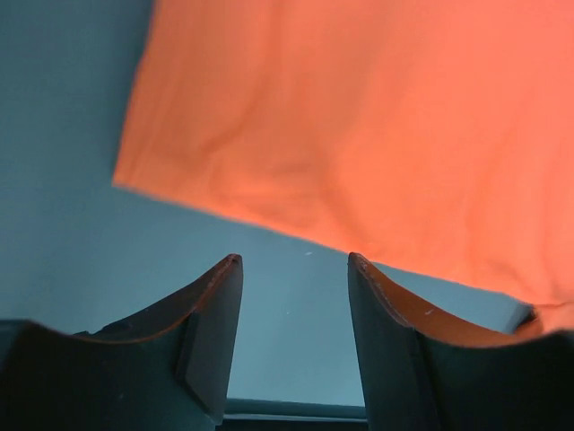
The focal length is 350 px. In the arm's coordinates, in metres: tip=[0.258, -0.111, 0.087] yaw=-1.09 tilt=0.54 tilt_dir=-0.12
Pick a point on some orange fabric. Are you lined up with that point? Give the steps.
Orange fabric: at (395, 132)
Spot straight below the gripper: (256, 199)
Offset right in the picture ≈ 0.091 m
Offset up in the picture ≈ 0.035 m
Picture right, in the arm's axes = (cos(yaw), sin(yaw)) = (cos(-1.09), sin(-1.09)) = (0.462, -0.887)
Picture up, in the arm's axes = (-sin(yaw), cos(yaw)) = (0.887, 0.462)
Move = offset right * picture right + offset up * picture up = 0.091 * (0.462, -0.887) + 0.035 * (0.887, 0.462) = (0.073, -0.065) m
Goal = tip + move = (0.258, -0.111) + (0.073, -0.065) = (0.331, -0.176) m
Length of the move = sqrt(0.073^2 + (-0.065)^2) = 0.098 m
Lined up (within 0.02 m)? 0.098 >= 0.02, so no
